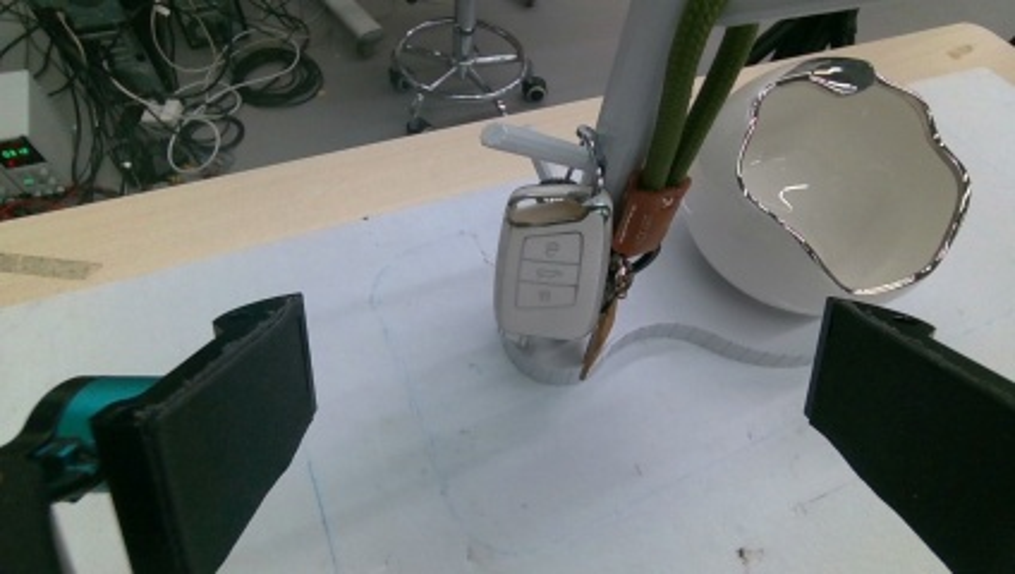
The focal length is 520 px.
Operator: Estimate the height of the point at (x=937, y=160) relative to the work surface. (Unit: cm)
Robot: About 8.7 cm.
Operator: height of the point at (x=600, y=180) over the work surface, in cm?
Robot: About 13.3 cm.
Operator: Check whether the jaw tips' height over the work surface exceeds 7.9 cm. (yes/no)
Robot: Yes.
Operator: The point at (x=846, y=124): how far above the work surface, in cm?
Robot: About 8.2 cm.
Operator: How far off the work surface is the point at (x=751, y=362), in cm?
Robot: About 0.0 cm.
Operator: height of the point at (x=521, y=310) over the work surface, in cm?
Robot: About 8.4 cm.
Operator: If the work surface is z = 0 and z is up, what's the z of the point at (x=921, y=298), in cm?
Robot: About 0.0 cm.
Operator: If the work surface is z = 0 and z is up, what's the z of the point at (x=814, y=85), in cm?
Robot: About 11.4 cm.
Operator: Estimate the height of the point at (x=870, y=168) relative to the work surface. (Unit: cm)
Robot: About 6.7 cm.
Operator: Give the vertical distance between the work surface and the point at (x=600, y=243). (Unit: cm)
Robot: About 11.7 cm.
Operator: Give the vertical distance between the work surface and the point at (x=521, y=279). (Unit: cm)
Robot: About 9.9 cm.
